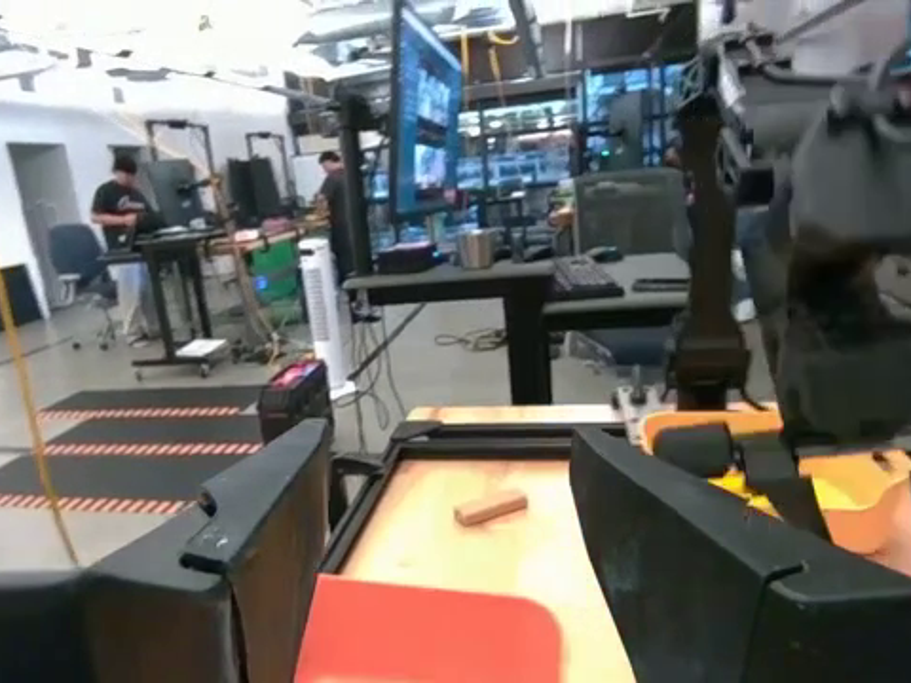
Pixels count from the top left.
In the wrist camera's image, what's the vertical gap between the red block at <424, 636> and the gripper's pointing direction, in cm? Answer in a sentence.
Answer:
In the tool frame, the up-or-down offset from the tool line to the red block at <424, 636> is 27.2 cm down.
Quick check: fingertips to the red block at <424, 636>, along the approach axis, how far, in cm? Answer in a sentence.
Answer:
Looking down the gripper's axis, the fingertips are behind the red block at <424, 636> by 22.9 cm.
